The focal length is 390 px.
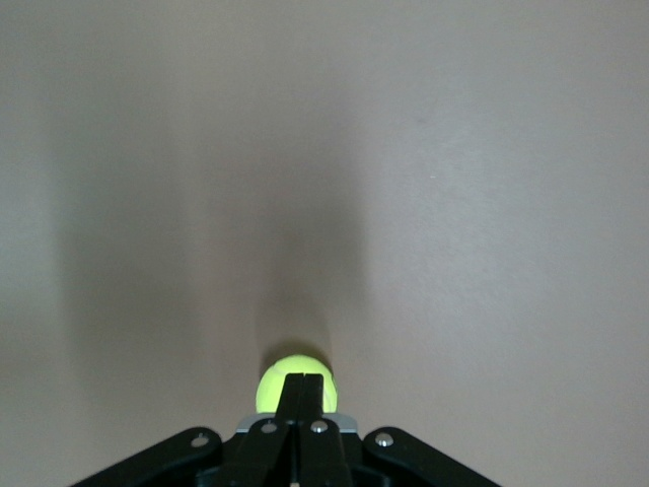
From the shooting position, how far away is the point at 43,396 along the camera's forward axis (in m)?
0.381

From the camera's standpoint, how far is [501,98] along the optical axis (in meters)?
0.304

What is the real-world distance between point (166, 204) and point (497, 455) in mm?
360

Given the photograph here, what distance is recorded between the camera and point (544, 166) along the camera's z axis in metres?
0.306

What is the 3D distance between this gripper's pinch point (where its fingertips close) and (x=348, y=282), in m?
0.175

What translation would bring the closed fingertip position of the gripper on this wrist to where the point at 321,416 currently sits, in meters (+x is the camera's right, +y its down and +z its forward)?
(0.008, -0.007, -0.037)

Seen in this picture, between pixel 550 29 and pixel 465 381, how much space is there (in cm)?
28.6

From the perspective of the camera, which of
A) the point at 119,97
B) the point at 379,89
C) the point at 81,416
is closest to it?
the point at 379,89

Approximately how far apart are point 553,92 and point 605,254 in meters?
0.133

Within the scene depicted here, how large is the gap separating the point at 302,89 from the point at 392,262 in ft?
0.527

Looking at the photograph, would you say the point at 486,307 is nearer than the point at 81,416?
Yes

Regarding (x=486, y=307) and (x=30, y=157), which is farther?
(x=30, y=157)

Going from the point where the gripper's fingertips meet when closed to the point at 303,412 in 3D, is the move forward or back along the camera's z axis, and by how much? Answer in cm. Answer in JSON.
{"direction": "back", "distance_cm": 3.5}

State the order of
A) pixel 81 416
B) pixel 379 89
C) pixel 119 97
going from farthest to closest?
pixel 81 416
pixel 119 97
pixel 379 89

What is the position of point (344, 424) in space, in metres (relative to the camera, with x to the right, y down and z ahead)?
(0.006, 0.065, 0.144)

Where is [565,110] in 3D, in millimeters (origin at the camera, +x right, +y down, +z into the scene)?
(183, -106, 300)

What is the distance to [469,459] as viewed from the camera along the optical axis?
0.338 meters

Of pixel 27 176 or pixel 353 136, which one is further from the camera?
pixel 27 176

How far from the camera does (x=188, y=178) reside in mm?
341

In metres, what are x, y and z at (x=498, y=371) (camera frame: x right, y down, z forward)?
(0.143, 0.104, 0.327)

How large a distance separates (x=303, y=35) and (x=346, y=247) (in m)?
0.176

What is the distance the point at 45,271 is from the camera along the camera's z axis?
36.7cm

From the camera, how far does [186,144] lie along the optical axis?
1.111ft

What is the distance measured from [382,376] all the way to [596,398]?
0.175 metres

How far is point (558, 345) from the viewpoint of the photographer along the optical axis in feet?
1.046

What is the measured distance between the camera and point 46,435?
385 millimetres

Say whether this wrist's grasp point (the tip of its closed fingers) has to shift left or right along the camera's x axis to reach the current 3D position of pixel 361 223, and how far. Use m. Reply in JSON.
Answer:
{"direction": "right", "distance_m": 0.038}
